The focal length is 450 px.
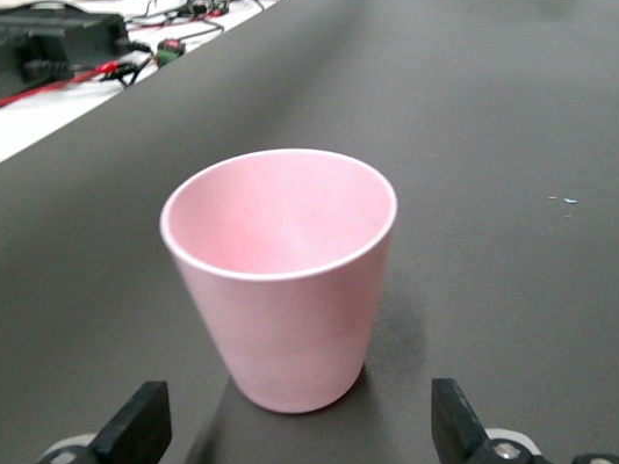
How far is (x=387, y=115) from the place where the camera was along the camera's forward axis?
0.416 m

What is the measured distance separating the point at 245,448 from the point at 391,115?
32.9 cm

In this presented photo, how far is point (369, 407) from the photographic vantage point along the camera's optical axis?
176 mm

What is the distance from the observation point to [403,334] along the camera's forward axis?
0.672 ft

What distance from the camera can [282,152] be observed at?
0.584ft

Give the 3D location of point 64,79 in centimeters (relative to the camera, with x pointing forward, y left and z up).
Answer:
(53.7, 28.5, 17.8)

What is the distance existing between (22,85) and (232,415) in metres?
0.516

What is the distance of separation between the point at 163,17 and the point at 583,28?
732 millimetres

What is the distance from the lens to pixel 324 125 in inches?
15.85

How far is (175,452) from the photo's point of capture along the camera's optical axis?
0.165 metres

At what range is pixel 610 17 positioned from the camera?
71.3 cm

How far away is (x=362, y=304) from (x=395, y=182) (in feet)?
0.610

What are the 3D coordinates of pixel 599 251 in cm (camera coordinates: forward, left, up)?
(24.3, -16.3, -1.1)

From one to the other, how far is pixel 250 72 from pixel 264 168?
40.1 centimetres

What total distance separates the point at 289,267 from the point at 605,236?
19.0 centimetres

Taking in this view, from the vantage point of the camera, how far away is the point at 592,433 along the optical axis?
0.159m

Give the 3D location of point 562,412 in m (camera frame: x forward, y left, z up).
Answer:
(0.167, -0.098, -0.070)

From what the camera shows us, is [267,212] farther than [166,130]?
No

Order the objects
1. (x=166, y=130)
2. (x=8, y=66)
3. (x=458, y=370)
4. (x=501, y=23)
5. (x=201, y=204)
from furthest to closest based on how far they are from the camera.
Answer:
(x=501, y=23) > (x=8, y=66) > (x=166, y=130) > (x=458, y=370) > (x=201, y=204)

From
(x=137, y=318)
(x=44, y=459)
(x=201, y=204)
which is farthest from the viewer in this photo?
(x=137, y=318)

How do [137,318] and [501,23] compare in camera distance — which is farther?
[501,23]

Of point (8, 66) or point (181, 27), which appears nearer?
point (8, 66)

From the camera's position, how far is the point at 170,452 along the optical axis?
0.543ft
